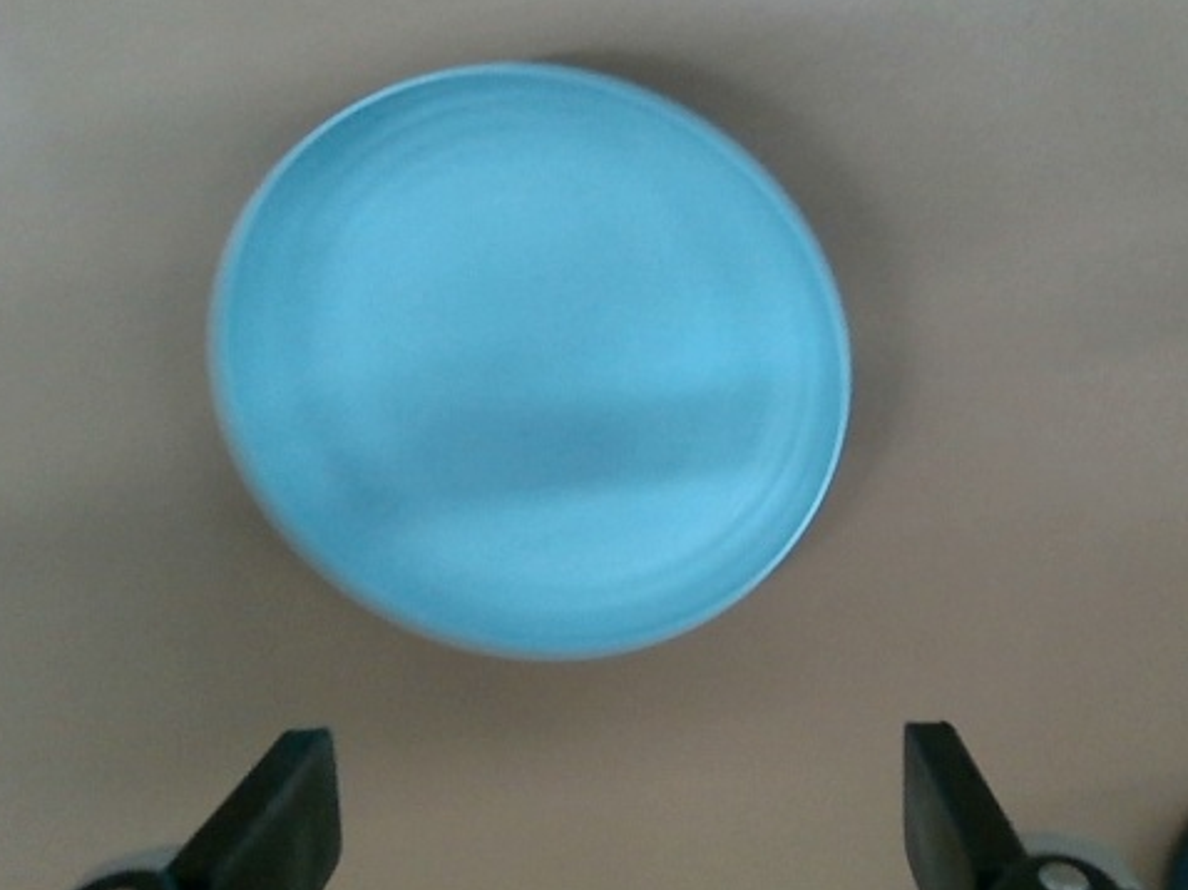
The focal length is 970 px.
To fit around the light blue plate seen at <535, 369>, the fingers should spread 20.9cm.
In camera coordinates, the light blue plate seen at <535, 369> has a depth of 32.8cm.
